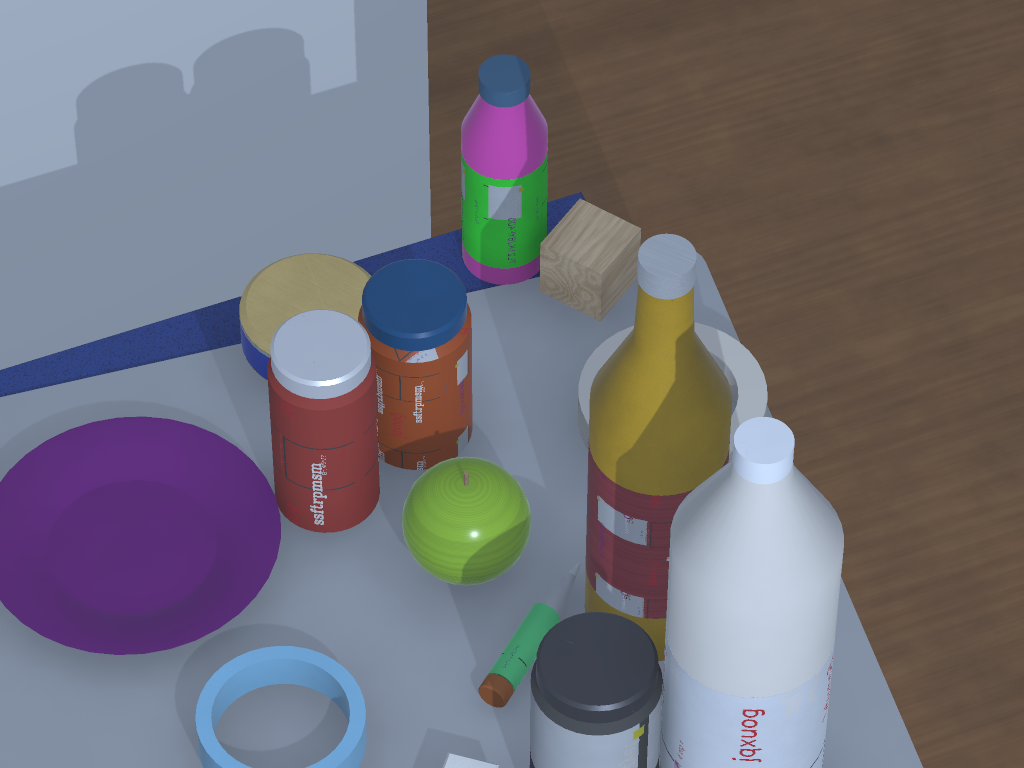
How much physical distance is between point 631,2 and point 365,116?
2.545 ft

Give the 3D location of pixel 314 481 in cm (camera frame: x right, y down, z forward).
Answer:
(-11.1, 5.5, 250.7)

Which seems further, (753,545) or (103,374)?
(103,374)

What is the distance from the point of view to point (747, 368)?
102.25 inches

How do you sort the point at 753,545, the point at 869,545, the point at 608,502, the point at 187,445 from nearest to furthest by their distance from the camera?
the point at 753,545
the point at 608,502
the point at 187,445
the point at 869,545

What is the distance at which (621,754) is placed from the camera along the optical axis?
2341mm

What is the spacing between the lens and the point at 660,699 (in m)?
2.342

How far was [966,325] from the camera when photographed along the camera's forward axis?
3544 millimetres

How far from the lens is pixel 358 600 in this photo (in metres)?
2.519

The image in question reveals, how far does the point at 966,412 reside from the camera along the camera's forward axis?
348.7 centimetres

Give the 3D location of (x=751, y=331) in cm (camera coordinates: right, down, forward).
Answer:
(19.0, -4.2, 354.0)

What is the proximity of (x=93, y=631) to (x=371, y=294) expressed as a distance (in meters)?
0.244

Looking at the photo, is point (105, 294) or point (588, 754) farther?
point (105, 294)

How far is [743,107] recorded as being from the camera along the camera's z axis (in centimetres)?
369.4

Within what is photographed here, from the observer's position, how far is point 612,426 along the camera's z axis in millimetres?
2354

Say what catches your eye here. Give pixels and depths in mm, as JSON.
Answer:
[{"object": "plate", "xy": [134, 535], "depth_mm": 2543}, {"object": "marker", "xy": [525, 644], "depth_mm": 2479}]

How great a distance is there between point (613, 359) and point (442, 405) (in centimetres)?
20.2

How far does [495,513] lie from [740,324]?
3.563ft
